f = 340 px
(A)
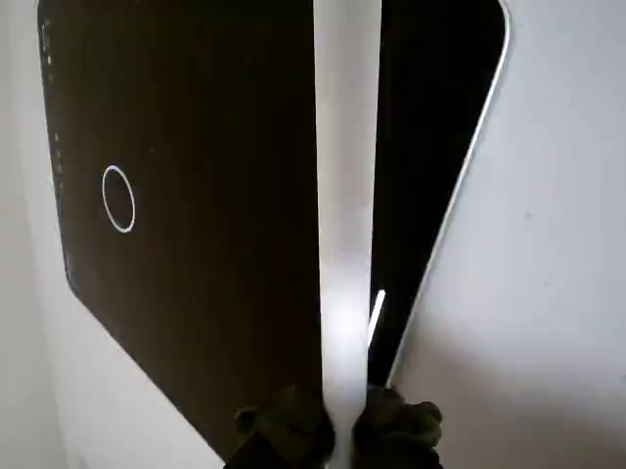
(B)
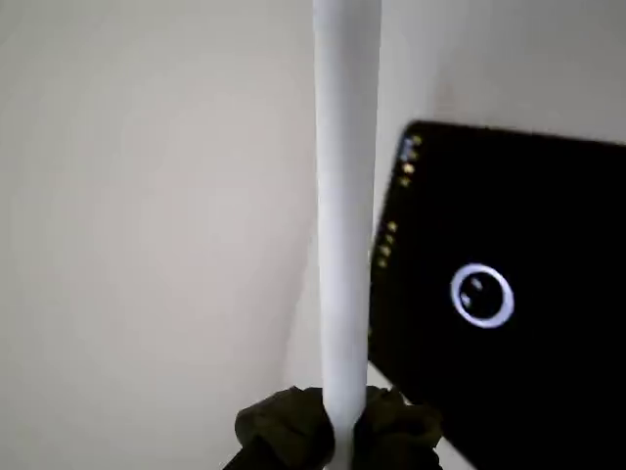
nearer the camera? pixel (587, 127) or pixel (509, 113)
pixel (587, 127)
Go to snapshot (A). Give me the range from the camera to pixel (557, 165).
about 3.0 in
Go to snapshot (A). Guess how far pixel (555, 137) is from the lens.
about 2.9 in
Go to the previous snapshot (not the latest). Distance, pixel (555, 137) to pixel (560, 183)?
about 0.4 in
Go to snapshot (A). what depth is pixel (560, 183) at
about 3.0 in
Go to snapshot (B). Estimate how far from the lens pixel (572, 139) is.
about 7.0 in
